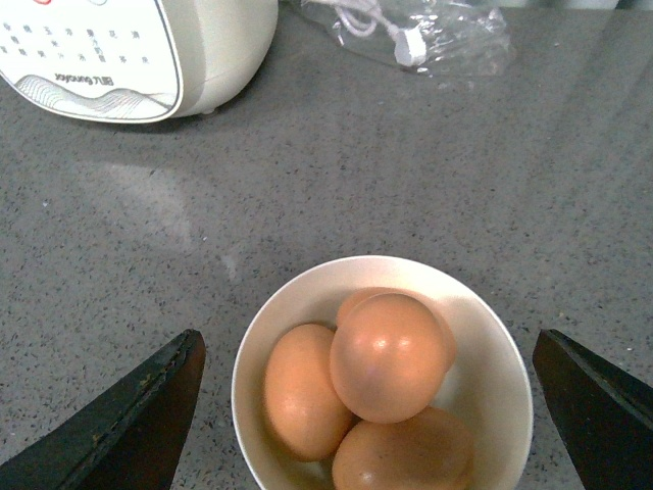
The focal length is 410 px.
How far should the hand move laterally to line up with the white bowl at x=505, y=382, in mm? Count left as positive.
-64
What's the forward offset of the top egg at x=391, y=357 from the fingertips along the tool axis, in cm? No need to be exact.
2
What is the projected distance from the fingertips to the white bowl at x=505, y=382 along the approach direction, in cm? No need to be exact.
4
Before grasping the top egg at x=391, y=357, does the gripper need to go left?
No
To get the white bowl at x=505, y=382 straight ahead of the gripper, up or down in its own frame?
down
